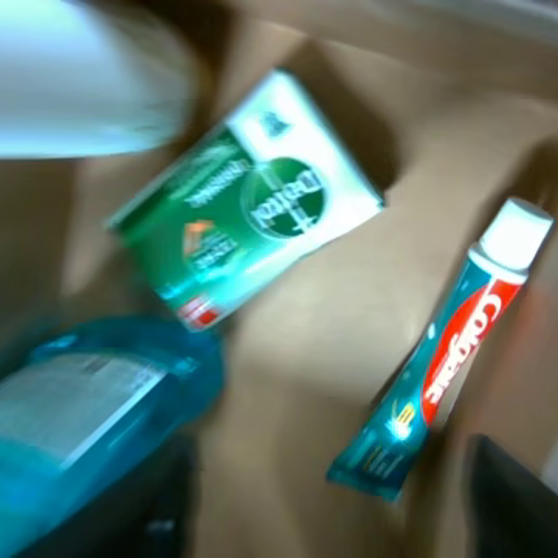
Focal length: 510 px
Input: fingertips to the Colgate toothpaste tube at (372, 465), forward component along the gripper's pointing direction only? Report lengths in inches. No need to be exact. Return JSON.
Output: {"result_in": 3}
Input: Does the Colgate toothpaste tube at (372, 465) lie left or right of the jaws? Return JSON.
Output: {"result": "right"}
